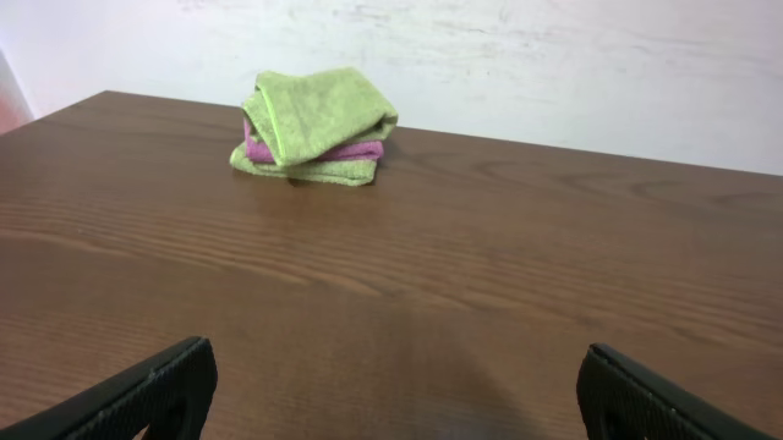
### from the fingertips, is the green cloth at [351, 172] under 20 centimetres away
nope

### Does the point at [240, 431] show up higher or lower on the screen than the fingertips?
lower

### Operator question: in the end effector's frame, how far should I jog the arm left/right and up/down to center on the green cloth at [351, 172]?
5.0 centimetres to the left / 8.1 centimetres down

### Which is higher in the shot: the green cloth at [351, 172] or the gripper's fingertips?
the green cloth at [351, 172]

